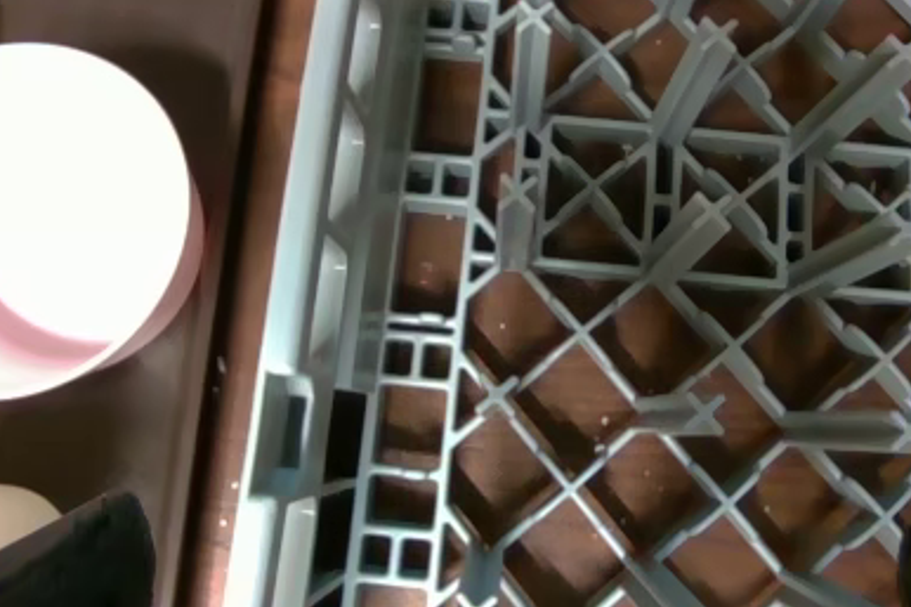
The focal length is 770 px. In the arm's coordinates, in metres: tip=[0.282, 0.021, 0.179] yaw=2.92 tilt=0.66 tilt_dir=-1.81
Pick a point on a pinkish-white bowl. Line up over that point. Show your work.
Pinkish-white bowl: pixel (5, 218)
Where the gripper would land: (511, 491)
Offset right in the picture ≈ -0.191 m
Offset up in the picture ≈ 0.098 m
Picture right, in the arm's axes = (cos(yaw), sin(yaw)) = (cos(2.92), sin(2.92)) = (-0.976, 0.220)
Picture up, in the arm's axes = (-sin(yaw), cos(yaw)) = (-0.220, -0.976)
Move = offset right * picture right + offset up * picture up = -0.191 * (-0.976, 0.220) + 0.098 * (-0.220, -0.976) = (0.165, -0.138) m
Target = tip + move = (0.282, 0.021) + (0.165, -0.138) = (0.447, -0.117) m
Distance to move = sqrt(0.165^2 + (-0.138)^2) = 0.215 m
Lined up before the move (within 0.02 m)? 0.215 >= 0.02, so no
